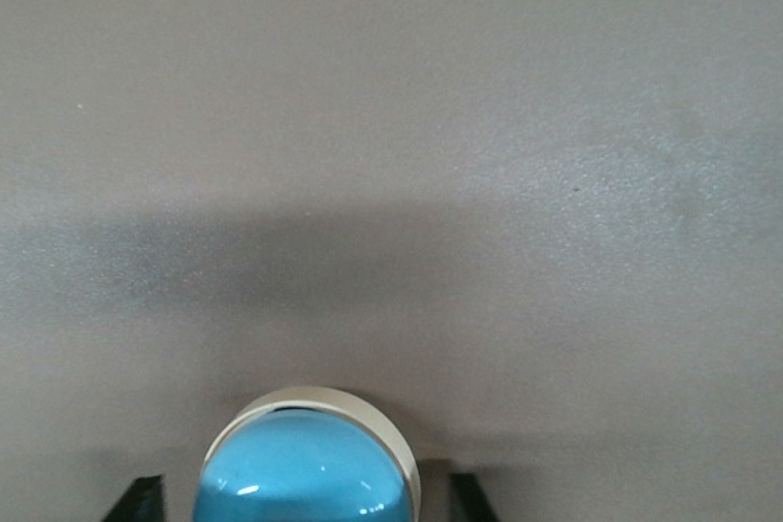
measured fingertip distance to the bell at (306, 514) (centimeters)	3.8
